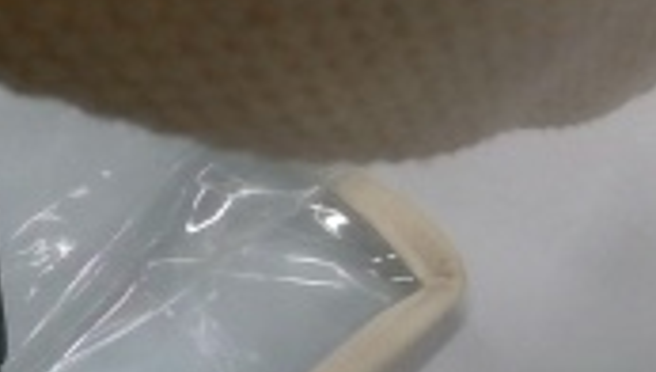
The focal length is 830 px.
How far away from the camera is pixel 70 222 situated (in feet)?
0.593

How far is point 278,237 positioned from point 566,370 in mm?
69

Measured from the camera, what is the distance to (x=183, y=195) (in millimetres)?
187

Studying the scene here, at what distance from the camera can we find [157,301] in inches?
6.70

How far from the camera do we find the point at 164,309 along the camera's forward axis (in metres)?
0.169

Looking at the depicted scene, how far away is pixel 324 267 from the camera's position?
18.2 cm

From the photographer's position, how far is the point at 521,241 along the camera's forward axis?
20.6cm

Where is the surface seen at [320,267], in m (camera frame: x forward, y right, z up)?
(0.182, -0.002, -0.018)

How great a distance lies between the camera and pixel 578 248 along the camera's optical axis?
208 mm

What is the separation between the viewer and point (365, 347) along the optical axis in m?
0.164

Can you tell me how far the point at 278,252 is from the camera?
182 mm

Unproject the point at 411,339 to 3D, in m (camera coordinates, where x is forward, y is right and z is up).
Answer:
(0.168, 0.017, -0.031)

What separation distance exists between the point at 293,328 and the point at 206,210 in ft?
0.112

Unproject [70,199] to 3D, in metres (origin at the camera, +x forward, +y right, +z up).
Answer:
(0.185, -0.059, -0.003)
